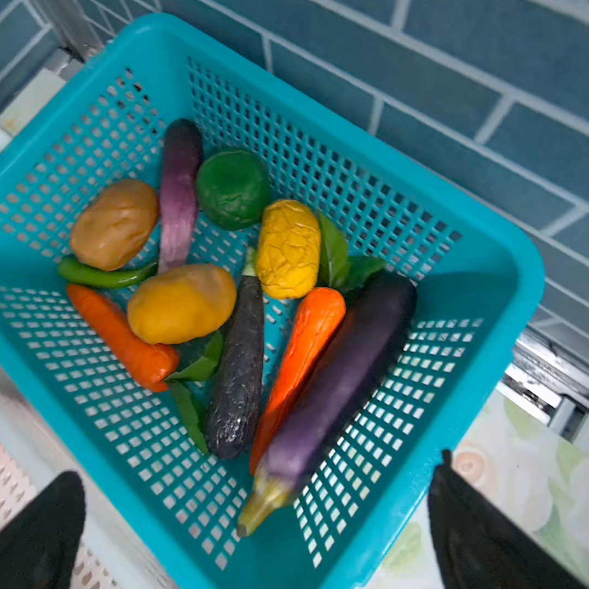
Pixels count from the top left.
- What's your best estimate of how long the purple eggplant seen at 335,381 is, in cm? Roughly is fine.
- About 19 cm, I think.
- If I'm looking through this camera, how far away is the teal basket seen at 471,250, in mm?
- The teal basket seen at 471,250 sits about 240 mm away.
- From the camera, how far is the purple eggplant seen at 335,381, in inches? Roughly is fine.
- It's roughly 10 in from the lens.
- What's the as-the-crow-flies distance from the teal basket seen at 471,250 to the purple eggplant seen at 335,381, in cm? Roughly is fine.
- My estimate is 12 cm.
